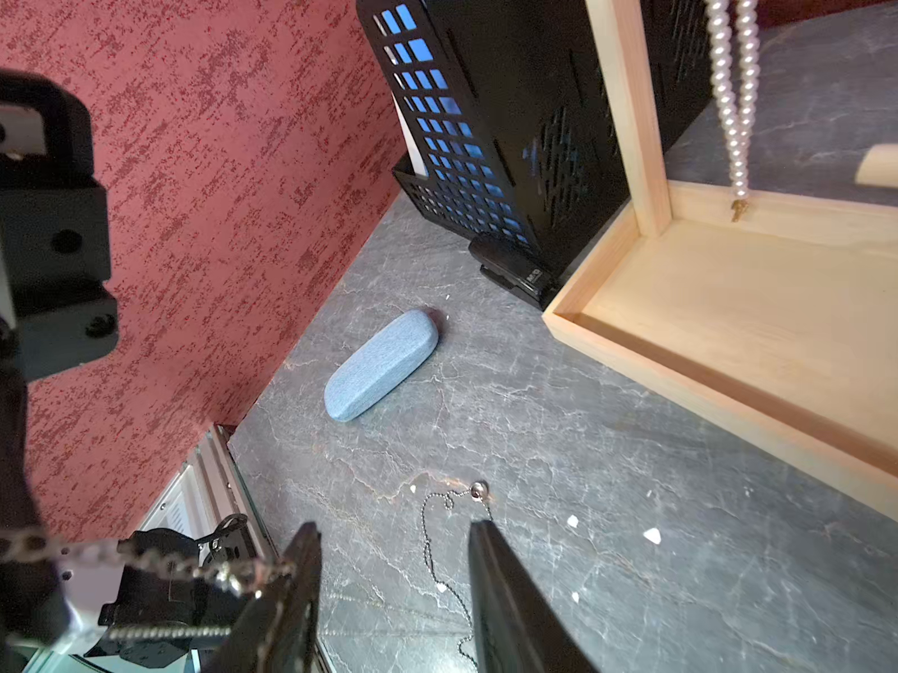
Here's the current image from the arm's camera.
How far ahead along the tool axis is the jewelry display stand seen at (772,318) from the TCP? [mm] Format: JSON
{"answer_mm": 176}
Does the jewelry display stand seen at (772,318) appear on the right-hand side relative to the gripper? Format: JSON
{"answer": true}
